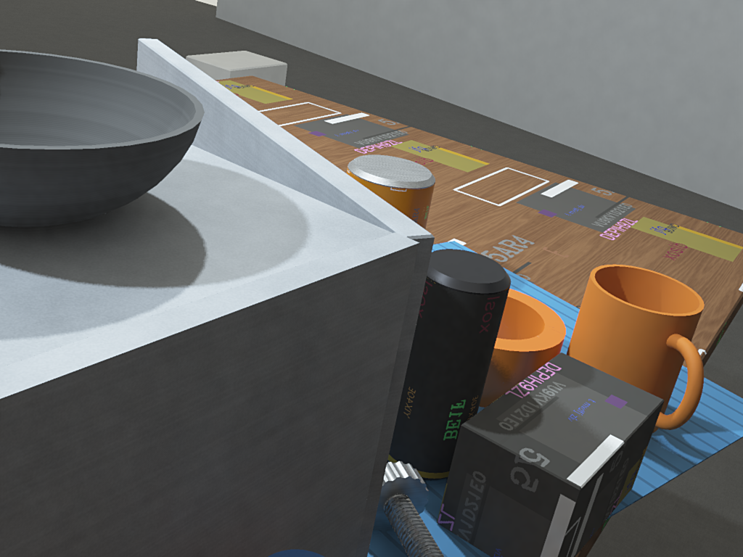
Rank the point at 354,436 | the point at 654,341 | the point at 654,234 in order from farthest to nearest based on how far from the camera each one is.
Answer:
the point at 654,234, the point at 654,341, the point at 354,436

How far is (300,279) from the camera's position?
279mm

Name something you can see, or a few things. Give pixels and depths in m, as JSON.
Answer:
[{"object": "mug", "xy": [641, 334], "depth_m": 0.561}, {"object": "box", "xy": [548, 461], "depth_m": 0.432}]

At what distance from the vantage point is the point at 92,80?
0.341 meters

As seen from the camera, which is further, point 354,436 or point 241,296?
point 354,436

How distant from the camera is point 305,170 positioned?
0.396m

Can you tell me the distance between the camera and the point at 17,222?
0.875ft

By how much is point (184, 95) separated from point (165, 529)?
157mm

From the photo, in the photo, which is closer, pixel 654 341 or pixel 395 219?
pixel 395 219

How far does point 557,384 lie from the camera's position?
505 millimetres

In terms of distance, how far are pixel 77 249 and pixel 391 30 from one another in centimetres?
462.6

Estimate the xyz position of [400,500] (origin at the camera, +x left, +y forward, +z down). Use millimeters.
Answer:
(-16, 452, 119)

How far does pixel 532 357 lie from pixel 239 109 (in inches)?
10.49

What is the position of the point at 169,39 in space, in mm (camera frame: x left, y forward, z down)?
(1146, 4802, -1356)

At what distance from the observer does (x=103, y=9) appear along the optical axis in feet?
17.381

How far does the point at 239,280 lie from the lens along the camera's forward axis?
0.893ft

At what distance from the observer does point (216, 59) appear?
264.5 centimetres

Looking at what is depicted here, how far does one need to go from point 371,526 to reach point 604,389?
0.605 ft
